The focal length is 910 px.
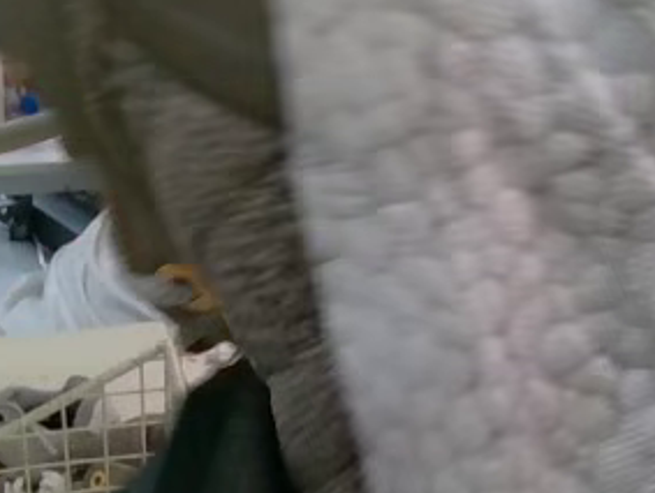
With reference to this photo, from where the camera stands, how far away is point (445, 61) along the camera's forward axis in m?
0.07

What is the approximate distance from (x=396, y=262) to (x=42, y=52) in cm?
3.8

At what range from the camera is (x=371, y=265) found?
7.1 cm

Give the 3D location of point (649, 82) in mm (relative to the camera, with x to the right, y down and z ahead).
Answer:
(24, -13, 67)

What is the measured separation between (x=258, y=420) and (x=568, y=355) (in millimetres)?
28

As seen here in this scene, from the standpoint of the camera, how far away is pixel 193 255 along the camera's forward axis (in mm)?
81

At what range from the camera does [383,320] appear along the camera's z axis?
0.07 meters

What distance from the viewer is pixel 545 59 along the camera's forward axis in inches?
2.65

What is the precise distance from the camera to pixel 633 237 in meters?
0.07

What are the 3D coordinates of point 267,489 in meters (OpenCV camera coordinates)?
(-0.005, 0.020, 0.076)

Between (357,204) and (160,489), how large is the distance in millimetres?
27

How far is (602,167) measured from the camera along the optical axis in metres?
0.07

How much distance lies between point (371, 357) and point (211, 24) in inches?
1.14

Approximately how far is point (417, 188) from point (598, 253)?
15 mm

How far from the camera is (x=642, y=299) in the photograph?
7.0 centimetres

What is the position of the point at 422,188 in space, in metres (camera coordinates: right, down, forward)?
(0.007, -0.004, 0.069)

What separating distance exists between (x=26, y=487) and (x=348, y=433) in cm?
38.7

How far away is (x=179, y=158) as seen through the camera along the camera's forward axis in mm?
79
